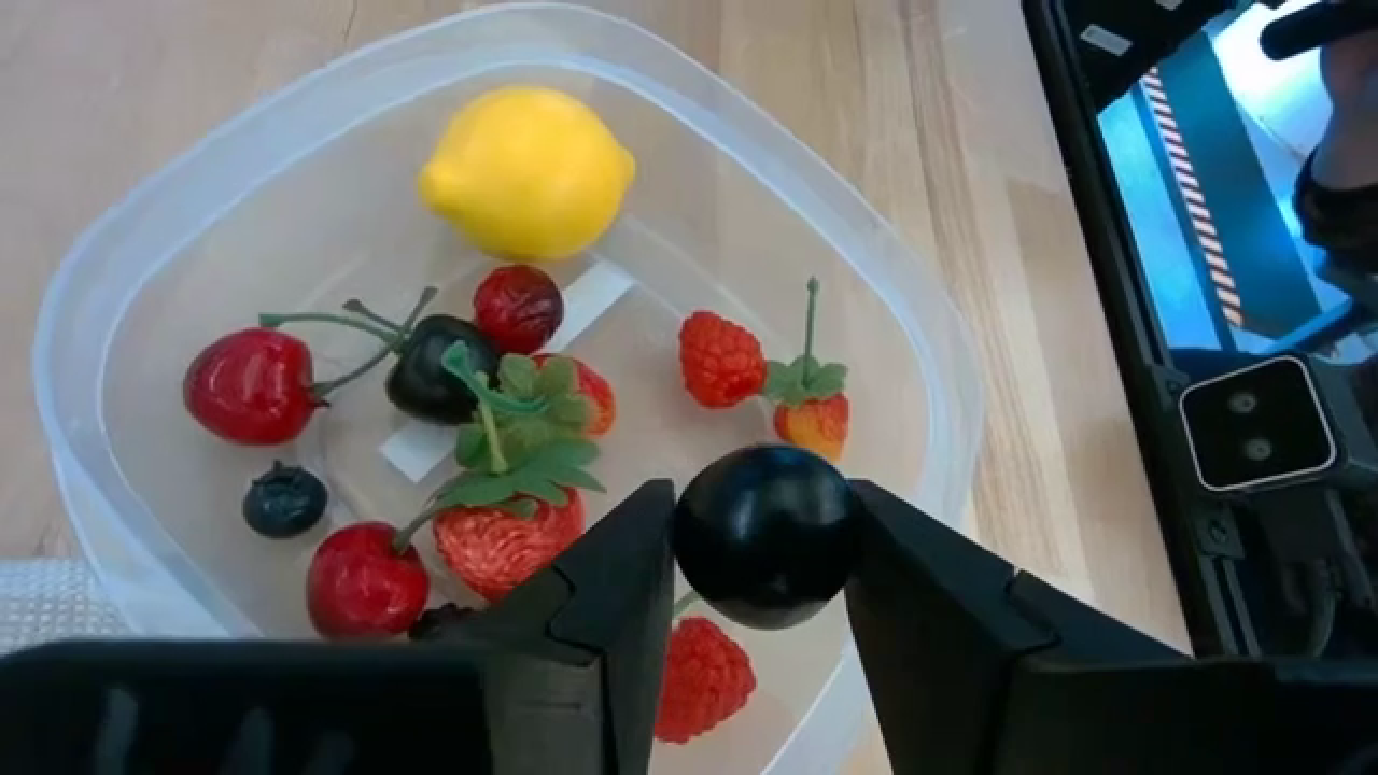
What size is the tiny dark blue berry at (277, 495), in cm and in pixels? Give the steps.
Physical span ≈ 1.5 cm
Edges: (259, 477), (311, 529)
Span in the image = √((311 - 259)² + (529 - 477)²) = 74 px
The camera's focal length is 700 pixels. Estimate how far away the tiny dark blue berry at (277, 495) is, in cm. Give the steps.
Depth = focal length · physical span / span in the image = 700 · 1.5 / 74 = 14.2 cm
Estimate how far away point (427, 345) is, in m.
0.153
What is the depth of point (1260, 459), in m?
0.244
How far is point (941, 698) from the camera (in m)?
0.070
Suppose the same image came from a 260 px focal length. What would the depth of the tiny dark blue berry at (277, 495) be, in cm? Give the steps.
Depth = focal length · physical span / span in the image = 260 · 1.5 / 74 = 5.3 cm
